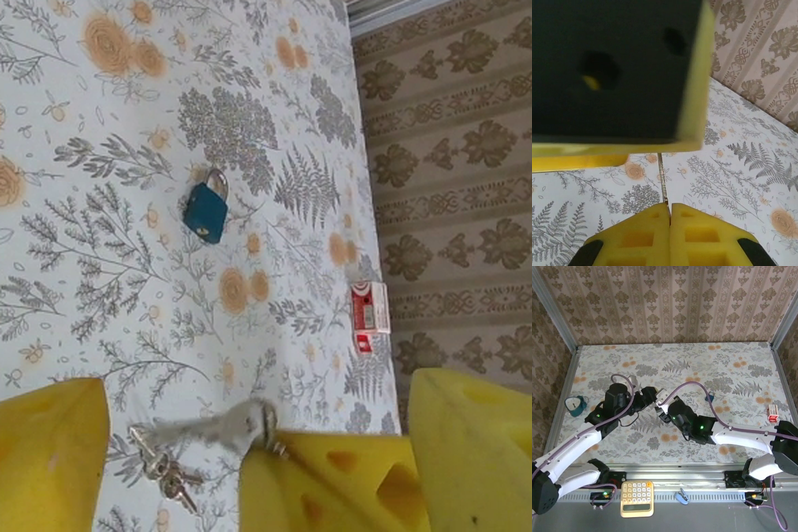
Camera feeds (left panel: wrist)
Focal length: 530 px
> Looking at the image, does the blue padlock at column 206, row 208 sit to the right of the end effector? Write 1 for yes and 0 for no.
0
> Would the hand remain short of the blue padlock at column 206, row 208 following a 600 millimeters forward move along its axis? Write 1 for yes and 0 for no.
0
